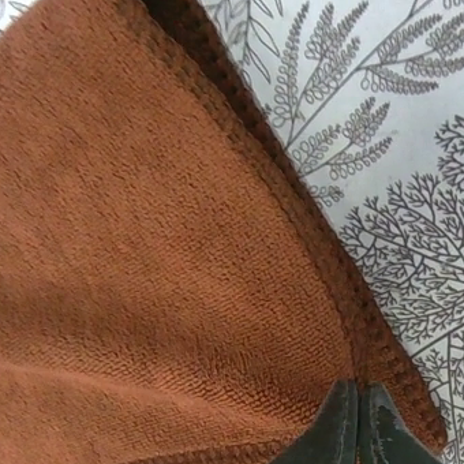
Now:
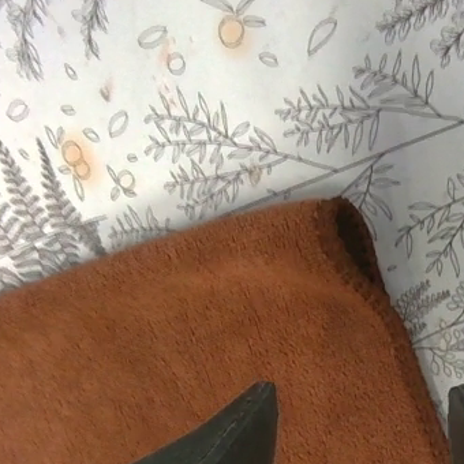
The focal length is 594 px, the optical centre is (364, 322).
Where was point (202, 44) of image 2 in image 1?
out of view
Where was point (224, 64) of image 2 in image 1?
out of view
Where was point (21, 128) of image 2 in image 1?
out of view
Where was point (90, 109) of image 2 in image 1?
out of view
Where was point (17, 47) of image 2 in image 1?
out of view
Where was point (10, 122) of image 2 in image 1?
out of view
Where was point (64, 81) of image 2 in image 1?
out of view
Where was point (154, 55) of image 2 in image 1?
out of view
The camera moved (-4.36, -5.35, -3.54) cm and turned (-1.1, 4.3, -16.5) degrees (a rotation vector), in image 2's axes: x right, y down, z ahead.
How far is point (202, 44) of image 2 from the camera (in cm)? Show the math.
Same point in image 1: out of view, so can't triangulate
Depth: about 18.1 cm
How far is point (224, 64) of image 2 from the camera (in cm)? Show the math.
Same point in image 1: out of view, so can't triangulate
Depth: about 18.0 cm
